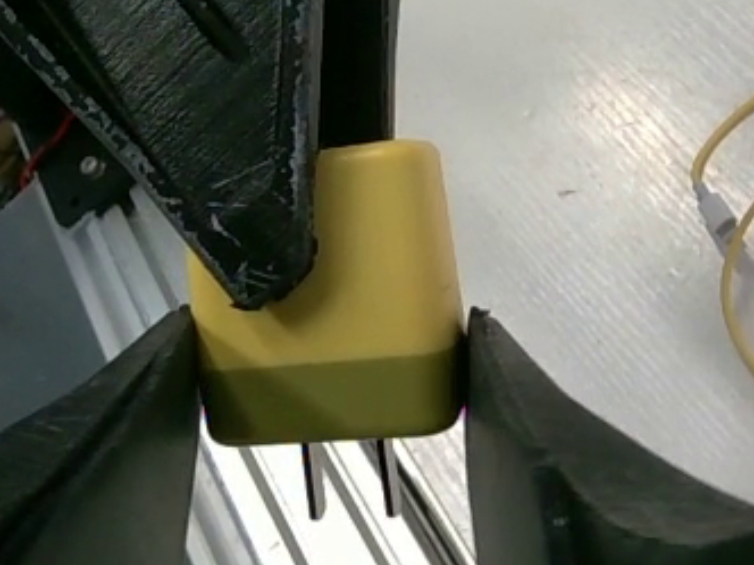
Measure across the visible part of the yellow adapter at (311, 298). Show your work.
True size ≈ 4.0 cm
Edge pixels: (194, 313), (458, 281)
Size in the image = sqrt((458 - 194)^2 + (313 - 281)^2) = 266 px
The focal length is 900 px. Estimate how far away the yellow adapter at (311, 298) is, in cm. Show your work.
Distance from the camera = focal length * true size / size in the image = 900 * 4.0 / 266 = 13.5 cm
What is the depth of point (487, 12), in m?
0.397
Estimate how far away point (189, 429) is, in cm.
12.7
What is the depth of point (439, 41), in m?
0.403
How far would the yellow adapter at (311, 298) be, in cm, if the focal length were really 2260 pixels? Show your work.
Distance from the camera = focal length * true size / size in the image = 2260 * 4.0 / 266 = 34.0 cm
